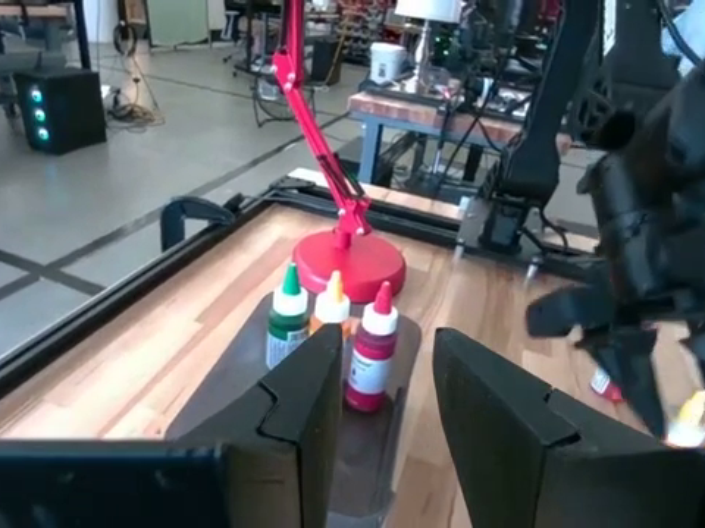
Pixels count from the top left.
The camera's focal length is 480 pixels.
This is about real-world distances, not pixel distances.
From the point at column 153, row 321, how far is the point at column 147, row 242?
about 2.11 m

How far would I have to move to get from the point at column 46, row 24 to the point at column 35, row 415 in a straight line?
about 4.06 m

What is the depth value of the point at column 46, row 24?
about 3.41 m

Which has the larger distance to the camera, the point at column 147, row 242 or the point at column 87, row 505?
the point at column 147, row 242

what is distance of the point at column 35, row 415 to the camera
about 0.37 m

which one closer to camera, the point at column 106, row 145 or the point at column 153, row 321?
the point at column 153, row 321

